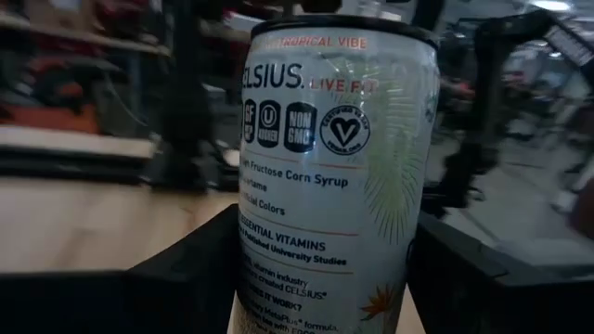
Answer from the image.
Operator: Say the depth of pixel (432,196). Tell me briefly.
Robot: Roughly 707 mm from the viewpoint.
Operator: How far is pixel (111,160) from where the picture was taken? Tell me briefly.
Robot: 540 mm or so.
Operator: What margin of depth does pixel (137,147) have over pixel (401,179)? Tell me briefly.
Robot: Estimated 552 mm.
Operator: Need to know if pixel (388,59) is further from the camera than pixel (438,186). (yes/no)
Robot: No.
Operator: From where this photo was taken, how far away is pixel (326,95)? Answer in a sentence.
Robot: I'd estimate 67 mm.
